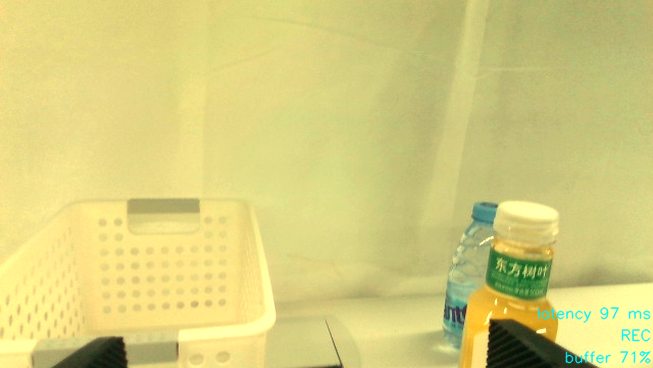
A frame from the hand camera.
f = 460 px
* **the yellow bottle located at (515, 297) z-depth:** 33.2 centimetres
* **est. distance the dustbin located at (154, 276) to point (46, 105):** 20.4 centimetres
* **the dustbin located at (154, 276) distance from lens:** 48.3 centimetres
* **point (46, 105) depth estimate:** 46.8 centimetres
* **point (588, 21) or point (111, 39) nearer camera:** Point (111, 39)
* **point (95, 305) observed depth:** 47.4 centimetres
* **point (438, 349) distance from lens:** 46.6 centimetres
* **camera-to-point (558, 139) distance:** 59.8 centimetres
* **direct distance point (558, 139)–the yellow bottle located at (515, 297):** 34.1 centimetres
